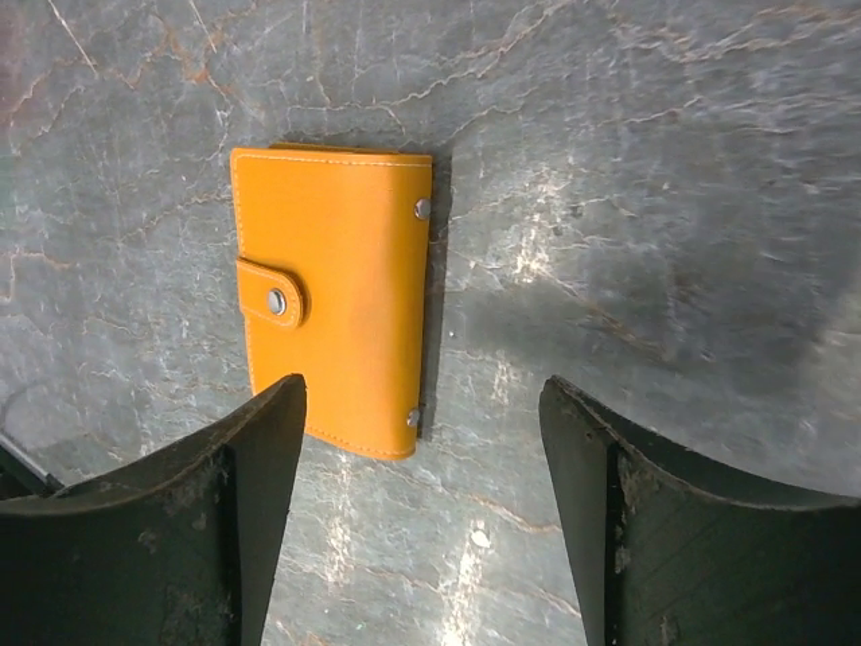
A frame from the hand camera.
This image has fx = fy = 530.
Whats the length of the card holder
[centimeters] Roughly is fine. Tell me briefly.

The real-world length of the card holder comes to approximately 11 centimeters.

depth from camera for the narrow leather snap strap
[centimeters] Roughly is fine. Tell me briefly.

In this image, the depth of the narrow leather snap strap is roughly 19 centimeters.

